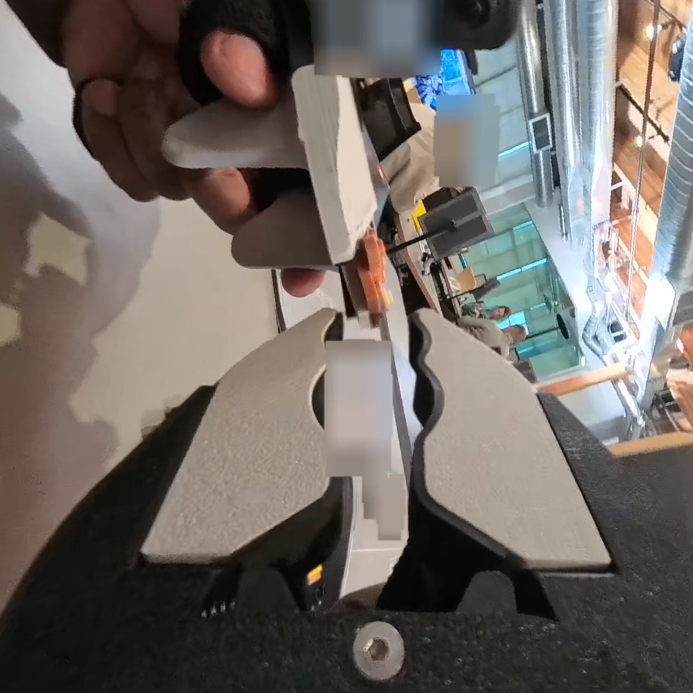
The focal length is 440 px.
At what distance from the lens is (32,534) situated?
5.98 inches

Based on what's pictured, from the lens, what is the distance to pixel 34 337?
0.575 ft

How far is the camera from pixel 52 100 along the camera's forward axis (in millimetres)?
223

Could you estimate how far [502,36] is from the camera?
7.46 inches

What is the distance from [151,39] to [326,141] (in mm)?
111

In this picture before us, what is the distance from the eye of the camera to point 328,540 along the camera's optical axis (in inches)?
3.06

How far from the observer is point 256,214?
0.19 metres

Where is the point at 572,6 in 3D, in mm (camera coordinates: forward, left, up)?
(4414, -2385, 3559)

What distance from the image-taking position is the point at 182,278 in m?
0.27

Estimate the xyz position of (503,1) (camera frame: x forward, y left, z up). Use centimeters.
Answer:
(17.9, -6.7, 14.4)

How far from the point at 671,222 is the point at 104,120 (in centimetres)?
436.7

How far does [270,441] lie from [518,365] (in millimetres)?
4651

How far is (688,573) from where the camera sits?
0.06 metres

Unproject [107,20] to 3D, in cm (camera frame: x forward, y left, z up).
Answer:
(17.4, 8.9, 12.4)

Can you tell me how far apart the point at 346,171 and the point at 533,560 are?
0.10 meters

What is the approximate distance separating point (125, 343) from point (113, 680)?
0.18 metres

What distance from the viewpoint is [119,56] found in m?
0.18

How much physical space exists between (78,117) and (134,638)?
0.20 m
